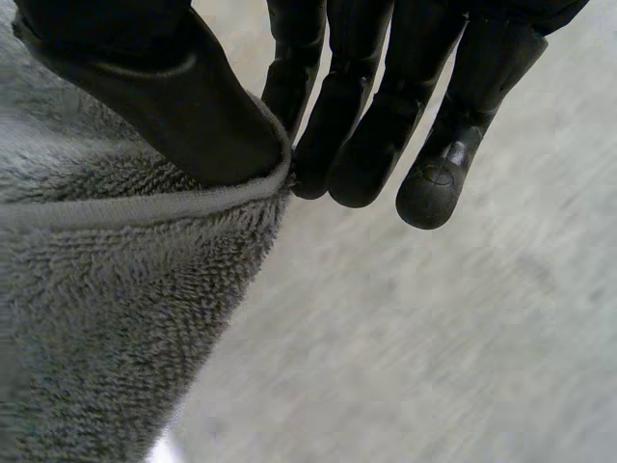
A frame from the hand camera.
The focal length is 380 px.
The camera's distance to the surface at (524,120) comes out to 54 cm.
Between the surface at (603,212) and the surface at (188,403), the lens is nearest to the surface at (603,212).
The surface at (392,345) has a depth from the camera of 52 cm.
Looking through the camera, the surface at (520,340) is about 49 cm away.
